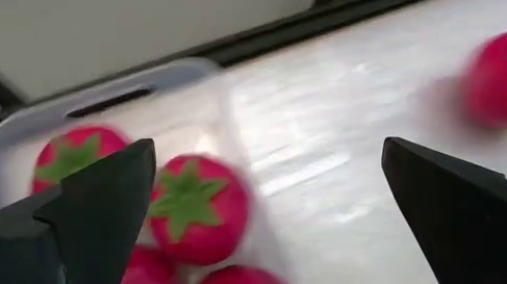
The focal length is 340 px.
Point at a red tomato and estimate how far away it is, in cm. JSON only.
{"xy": [200, 197], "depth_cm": 18.8}
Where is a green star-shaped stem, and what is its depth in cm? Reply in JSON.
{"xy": [75, 157], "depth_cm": 19.3}
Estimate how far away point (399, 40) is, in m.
0.31
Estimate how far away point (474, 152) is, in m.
0.28
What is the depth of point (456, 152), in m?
0.28
